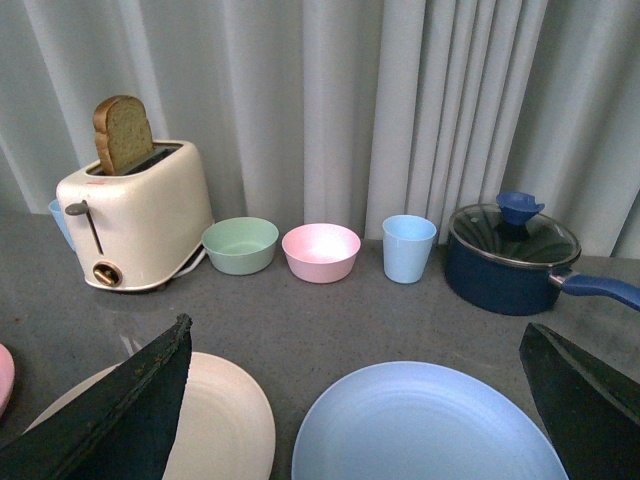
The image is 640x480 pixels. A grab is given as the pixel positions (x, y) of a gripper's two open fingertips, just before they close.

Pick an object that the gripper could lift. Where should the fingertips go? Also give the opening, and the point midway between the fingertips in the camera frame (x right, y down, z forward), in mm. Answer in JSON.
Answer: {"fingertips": [[376, 249], [438, 256]], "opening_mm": 86, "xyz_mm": [121, 11, 555]}

